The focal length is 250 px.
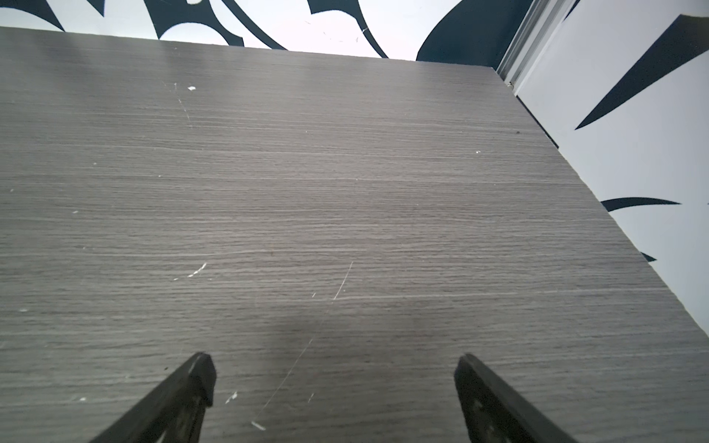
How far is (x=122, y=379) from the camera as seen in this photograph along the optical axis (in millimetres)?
119

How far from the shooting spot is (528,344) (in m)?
0.145

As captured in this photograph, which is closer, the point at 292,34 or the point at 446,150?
the point at 446,150

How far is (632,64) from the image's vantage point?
264 millimetres

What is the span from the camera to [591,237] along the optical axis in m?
0.200

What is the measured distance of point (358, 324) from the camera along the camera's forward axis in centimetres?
14.2

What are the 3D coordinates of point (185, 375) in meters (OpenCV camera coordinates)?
(-0.051, 0.045, 0.079)

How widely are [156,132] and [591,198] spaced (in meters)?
0.402

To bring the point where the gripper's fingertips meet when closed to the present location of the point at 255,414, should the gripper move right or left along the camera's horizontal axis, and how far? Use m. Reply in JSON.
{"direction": "left", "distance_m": 0.043}

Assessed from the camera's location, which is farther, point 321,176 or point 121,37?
point 121,37

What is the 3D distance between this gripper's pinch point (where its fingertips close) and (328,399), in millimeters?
40

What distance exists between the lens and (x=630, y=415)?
12.8cm

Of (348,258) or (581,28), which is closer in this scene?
(348,258)

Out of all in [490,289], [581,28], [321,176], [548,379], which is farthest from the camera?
[581,28]

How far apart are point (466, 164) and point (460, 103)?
113 mm

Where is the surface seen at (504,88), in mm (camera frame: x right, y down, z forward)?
(217, -172, 339)

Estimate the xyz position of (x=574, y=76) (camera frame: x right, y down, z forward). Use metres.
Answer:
(0.295, -0.175, 0.319)

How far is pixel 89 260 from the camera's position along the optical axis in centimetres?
15.2

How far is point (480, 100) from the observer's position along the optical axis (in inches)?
12.42

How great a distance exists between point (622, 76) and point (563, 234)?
217 millimetres

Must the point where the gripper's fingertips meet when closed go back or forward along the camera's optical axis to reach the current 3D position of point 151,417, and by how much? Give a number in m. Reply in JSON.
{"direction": "back", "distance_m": 0.031}

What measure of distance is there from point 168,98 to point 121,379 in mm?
249

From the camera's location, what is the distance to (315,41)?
36.9 centimetres

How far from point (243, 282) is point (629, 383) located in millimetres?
226

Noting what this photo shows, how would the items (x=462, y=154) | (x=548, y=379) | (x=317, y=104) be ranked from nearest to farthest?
1. (x=548, y=379)
2. (x=462, y=154)
3. (x=317, y=104)

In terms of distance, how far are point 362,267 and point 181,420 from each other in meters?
0.110

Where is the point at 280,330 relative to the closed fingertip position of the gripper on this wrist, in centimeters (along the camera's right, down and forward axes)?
(-3.7, 0.5, 4.1)
